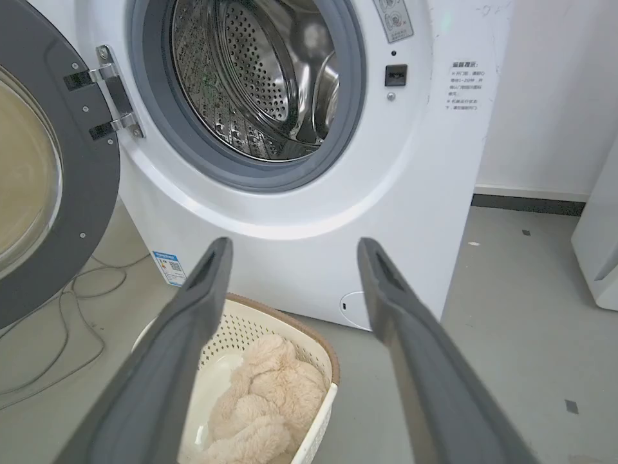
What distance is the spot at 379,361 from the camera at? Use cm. It's about 59.6 centimeters away.
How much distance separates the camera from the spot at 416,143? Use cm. About 36.8 centimeters.
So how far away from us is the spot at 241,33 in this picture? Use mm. It's roughly 707 millimeters from the lens.
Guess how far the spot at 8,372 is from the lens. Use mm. It's roughly 635 millimeters from the lens.
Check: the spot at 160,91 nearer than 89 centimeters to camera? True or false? true
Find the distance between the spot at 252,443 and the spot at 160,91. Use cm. Straight line: 50.9 centimeters.
